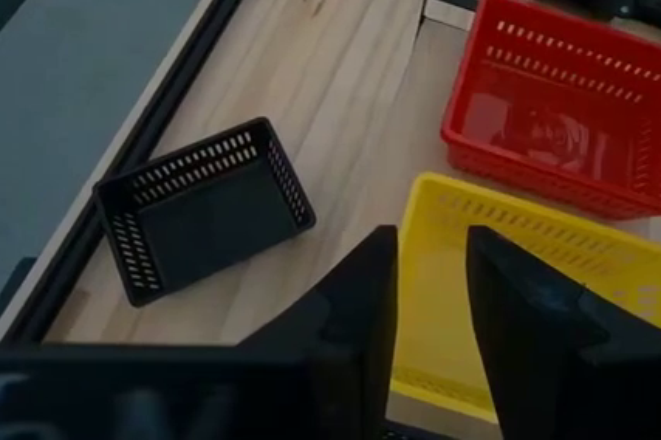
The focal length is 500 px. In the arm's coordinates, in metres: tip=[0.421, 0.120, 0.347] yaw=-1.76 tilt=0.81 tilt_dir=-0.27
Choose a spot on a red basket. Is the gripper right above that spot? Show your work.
Red basket: at (573, 121)
Going straight down, the gripper lands at: (373, 374)
Offset right in the image ≈ 0.137 m
Offset up in the image ≈ 0.159 m
Image right, in the arm's axes = (cos(yaw), sin(yaw)) = (cos(-1.76), sin(-1.76)) = (-0.188, -0.982)
Image up, in the arm's axes = (-sin(yaw), cos(yaw)) = (0.982, -0.188)
Move = offset right × image right + offset up × image up = 0.137 × (-0.188, -0.982) + 0.159 × (0.982, -0.188) = (0.130, -0.164) m
Target = tip + move = (0.421, 0.120) + (0.130, -0.164) = (0.551, -0.044) m
Length of the move = √(0.130² + (-0.164)²) = 0.209 m
Lined up (within 0.02 m)? 0.209 ≥ 0.02, so no
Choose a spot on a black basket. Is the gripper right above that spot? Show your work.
Black basket: at (209, 205)
Going straight down, the gripper lands at: (373, 374)
Offset right in the image ≈ -0.155 m
Offset up in the image ≈ 0.145 m
Image right, in the arm's axes = (cos(yaw), sin(yaw)) = (cos(-1.76), sin(-1.76)) = (-0.188, -0.982)
Image up, in the arm's axes = (-sin(yaw), cos(yaw)) = (0.982, -0.188)
Move = offset right × image right + offset up × image up = -0.155 × (-0.188, -0.982) + 0.145 × (0.982, -0.188) = (0.172, 0.125) m
Target = tip + move = (0.421, 0.120) + (0.172, 0.125) = (0.593, 0.245) m
Length of the move = √(0.172² + 0.125²) = 0.213 m
Lined up (within 0.02 m)? 0.213 ≥ 0.02, so no
